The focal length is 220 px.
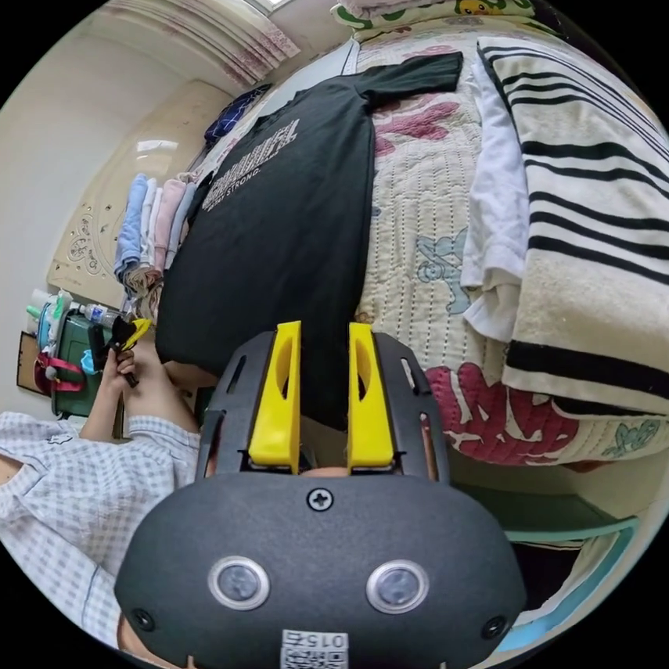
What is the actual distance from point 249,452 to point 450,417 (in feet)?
0.56

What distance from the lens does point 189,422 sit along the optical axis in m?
0.62

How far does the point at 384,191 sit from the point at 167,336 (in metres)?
0.59

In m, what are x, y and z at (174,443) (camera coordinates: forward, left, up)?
(0.499, 0.467, -0.325)

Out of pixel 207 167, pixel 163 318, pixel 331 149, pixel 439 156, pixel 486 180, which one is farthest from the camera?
pixel 207 167

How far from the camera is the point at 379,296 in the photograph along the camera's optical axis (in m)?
0.21

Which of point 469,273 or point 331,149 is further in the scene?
point 331,149

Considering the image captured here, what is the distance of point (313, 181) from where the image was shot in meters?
0.29

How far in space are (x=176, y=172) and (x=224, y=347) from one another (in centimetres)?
200.5

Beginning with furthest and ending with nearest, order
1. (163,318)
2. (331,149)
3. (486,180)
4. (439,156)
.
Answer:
(163,318), (331,149), (439,156), (486,180)

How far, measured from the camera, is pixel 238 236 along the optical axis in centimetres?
36.9

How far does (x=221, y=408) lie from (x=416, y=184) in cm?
27.8

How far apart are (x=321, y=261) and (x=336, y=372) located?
0.412 ft

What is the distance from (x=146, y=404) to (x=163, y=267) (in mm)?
521

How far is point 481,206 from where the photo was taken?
140mm

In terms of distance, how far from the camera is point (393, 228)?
0.707 ft

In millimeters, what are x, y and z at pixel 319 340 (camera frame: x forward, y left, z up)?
(231, 15, -7)

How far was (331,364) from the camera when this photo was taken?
223 millimetres

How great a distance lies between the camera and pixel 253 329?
28.7 cm

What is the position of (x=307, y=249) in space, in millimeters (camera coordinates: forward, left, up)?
(262, 32, 105)

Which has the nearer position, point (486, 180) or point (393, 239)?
point (486, 180)

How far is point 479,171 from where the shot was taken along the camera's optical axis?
0.14 meters

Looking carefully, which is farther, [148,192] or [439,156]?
[148,192]
